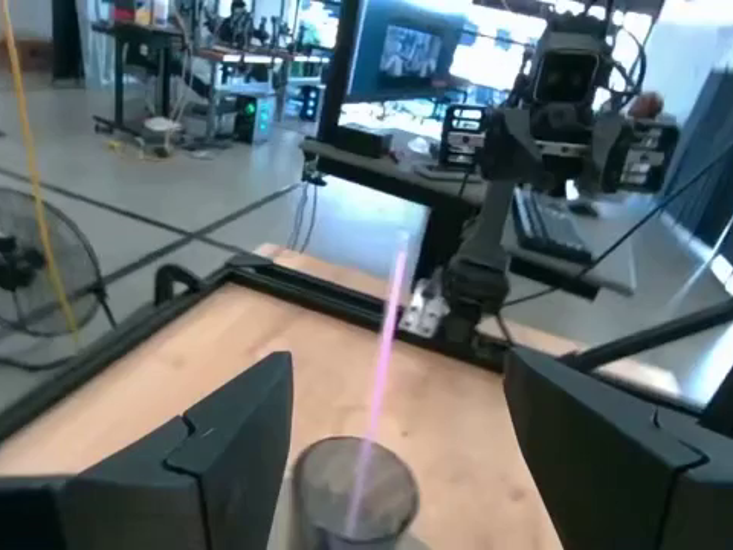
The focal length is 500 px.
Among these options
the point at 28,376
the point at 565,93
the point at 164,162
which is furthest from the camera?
the point at 164,162

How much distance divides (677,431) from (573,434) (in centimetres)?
1.6

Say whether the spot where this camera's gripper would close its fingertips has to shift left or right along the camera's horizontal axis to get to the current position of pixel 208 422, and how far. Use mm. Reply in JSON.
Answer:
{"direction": "left", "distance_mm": 29}

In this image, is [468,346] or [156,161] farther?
[156,161]

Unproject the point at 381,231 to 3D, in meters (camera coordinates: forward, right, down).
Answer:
(3.456, 0.098, -0.301)

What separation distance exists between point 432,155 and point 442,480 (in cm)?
94.2

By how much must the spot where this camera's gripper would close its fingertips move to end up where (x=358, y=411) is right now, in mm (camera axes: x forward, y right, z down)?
(474, -17, 141)

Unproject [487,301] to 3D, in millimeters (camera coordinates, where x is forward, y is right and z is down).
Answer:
(702, 170, 38)

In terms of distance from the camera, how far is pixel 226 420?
0.234 feet

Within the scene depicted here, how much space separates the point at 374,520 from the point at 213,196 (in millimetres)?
3706

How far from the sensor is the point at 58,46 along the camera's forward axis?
203.21 inches

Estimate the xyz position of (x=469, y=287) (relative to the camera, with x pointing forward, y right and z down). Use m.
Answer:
(0.695, 0.143, 0.018)

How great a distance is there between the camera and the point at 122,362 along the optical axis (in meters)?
0.56

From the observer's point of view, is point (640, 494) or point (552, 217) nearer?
point (640, 494)

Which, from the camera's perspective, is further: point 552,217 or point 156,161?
point 156,161

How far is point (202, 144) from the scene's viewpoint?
194.14 inches

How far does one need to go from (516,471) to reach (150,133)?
4.74m

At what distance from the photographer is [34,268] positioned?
1.65 m

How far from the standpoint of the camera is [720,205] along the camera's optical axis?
4.54 m

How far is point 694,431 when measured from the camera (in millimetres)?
68

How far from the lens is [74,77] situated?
210.51 inches

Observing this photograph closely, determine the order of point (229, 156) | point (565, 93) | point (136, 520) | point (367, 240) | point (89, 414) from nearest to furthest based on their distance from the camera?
point (136, 520)
point (565, 93)
point (89, 414)
point (367, 240)
point (229, 156)

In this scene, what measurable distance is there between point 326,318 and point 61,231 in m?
1.27

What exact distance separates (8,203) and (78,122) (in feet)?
12.61

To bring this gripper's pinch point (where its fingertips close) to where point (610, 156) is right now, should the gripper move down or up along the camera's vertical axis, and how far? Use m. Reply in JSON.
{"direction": "up", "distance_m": 0.113}

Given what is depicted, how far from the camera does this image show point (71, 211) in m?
3.01

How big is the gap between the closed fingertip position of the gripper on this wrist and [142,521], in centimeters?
7.0
